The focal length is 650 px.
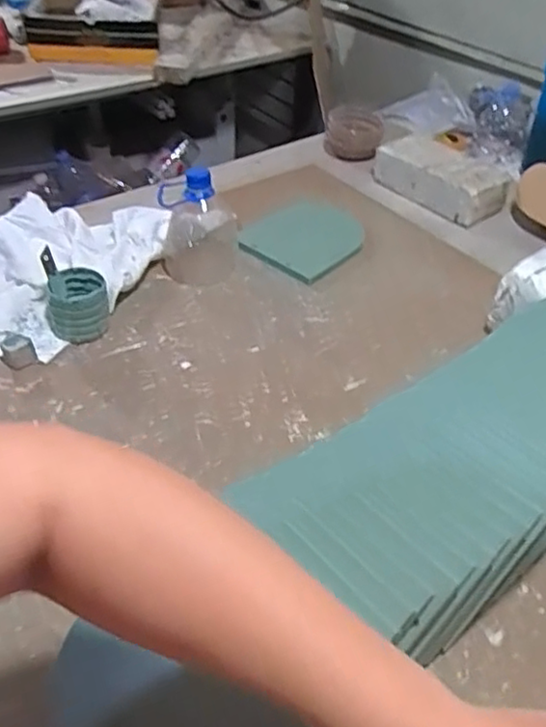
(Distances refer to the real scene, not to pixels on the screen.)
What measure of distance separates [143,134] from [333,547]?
6.095 ft

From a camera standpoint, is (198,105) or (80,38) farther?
(198,105)

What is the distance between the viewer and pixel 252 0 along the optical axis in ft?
6.51

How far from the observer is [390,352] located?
0.78 m

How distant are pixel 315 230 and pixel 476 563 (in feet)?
2.02

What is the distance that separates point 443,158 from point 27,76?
3.503ft

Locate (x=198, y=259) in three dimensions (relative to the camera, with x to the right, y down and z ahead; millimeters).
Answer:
(-103, -142, 892)

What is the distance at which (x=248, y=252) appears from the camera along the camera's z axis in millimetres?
907

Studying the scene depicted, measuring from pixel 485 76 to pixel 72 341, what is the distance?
3.369 feet

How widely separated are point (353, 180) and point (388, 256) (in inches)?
11.17

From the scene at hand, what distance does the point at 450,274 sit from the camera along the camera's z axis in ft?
2.98

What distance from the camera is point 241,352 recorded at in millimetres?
772

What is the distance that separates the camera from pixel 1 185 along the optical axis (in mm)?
1928

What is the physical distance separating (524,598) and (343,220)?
62.4 cm

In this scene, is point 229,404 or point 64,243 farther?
point 64,243

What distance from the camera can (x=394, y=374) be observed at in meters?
0.75

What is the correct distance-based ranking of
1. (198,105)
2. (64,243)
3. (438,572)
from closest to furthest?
(438,572) < (64,243) < (198,105)

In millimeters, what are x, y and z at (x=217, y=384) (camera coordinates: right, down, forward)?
(-62, 23, 729)

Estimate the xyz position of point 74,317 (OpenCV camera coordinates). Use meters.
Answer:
(-0.229, -0.053, 0.751)

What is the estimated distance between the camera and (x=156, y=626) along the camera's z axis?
0.878 feet

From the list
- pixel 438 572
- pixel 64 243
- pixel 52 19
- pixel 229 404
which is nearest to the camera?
pixel 438 572

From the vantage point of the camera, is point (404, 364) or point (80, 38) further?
point (80, 38)

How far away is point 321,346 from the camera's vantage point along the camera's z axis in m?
0.78
